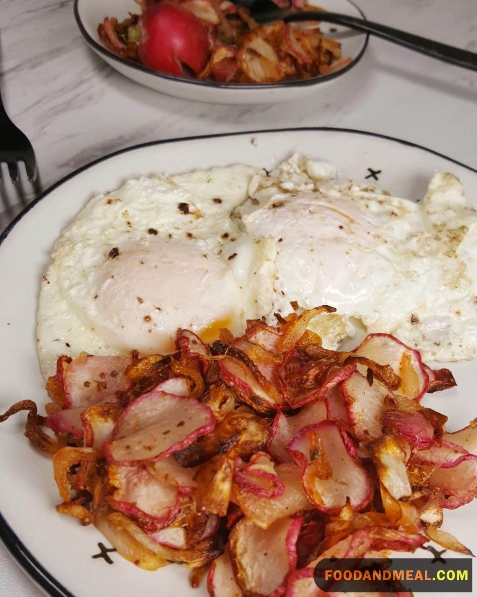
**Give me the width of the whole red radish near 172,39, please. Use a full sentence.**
The span of the whole red radish near 172,39 from edge to edge is 3.8 centimeters.

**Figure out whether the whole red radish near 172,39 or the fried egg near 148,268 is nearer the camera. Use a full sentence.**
When the fried egg near 148,268 and the whole red radish near 172,39 are compared by distance to the camera, the closer is the fried egg.

